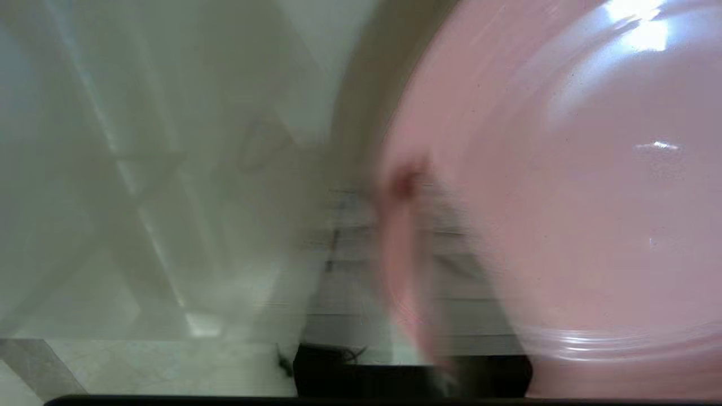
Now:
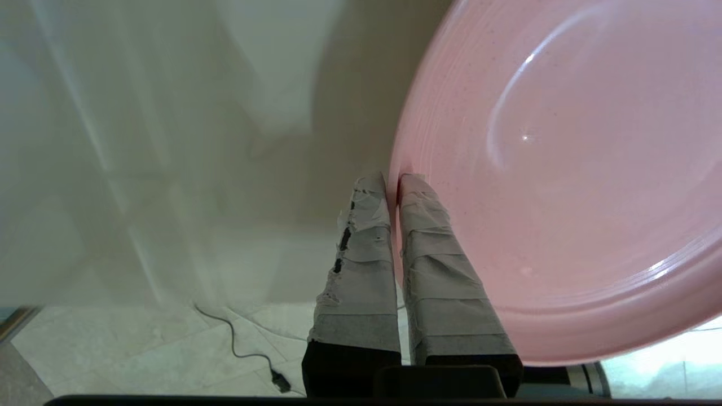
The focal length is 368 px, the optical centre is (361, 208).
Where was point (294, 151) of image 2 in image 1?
[284, 186]
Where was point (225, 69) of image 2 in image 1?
[198, 94]
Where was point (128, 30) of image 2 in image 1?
[77, 47]
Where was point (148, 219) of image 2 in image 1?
[122, 254]
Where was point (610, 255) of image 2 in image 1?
[651, 302]
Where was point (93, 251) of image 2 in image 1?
[66, 285]
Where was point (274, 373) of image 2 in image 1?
[281, 357]
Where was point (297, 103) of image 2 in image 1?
[286, 133]
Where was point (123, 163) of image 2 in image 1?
[88, 196]
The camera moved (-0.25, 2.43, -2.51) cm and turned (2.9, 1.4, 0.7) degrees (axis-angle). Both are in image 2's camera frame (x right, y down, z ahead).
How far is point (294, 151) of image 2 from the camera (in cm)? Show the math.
Same point in image 1: (284, 186)
Lens distortion: small
With the camera's turn undone = (284, 186) rotated by (-2.9, -1.4, -0.7) degrees = (275, 206)
Disparity in y = 206 - 151 = 55 px
Pixels from centre = 206 - 208 = -2 px
Depth = (focal length · move down - pixels from centre · move ahead) / disparity = (368 · 2.43 - (-2) · (-2.51)) / 55 = (894.24 - 5.02) / 55 = 889.22 / 55 = 16.2 cm
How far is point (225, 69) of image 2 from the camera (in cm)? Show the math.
Same point in image 1: (198, 94)
Lens distortion: small
With the camera's turn undone = (198, 94) rotated by (-2.9, -1.4, -0.7) degrees = (188, 115)
Disparity in y = 115 - 69 = 46 px
Pixels from centre = 115 - 208 = -93 px
Depth = (focal length · move down - pixels from centre · move ahead) / disparity = (368 · 2.43 - (-93) · (-2.51)) / 46 = (894.24 - 233.43) / 46 = 660.81 / 46 = 14.4 cm
